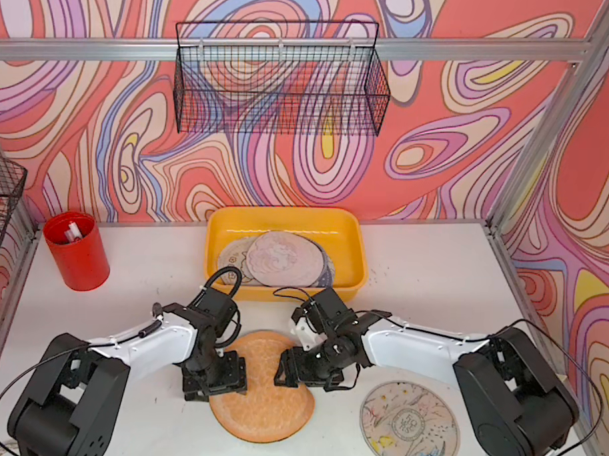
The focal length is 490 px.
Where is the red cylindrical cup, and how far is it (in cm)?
(76, 241), 101.7 cm
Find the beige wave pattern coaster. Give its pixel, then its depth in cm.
(407, 427), 89.8 cm
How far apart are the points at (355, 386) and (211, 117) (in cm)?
62.3
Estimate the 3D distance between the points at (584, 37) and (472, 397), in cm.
79.1
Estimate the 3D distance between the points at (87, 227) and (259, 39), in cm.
51.4
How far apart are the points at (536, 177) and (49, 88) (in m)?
1.076
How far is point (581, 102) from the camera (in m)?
0.962
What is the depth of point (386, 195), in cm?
120.1
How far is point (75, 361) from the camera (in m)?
0.545
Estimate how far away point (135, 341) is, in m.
0.583
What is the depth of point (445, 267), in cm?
114.8
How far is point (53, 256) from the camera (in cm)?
104.4
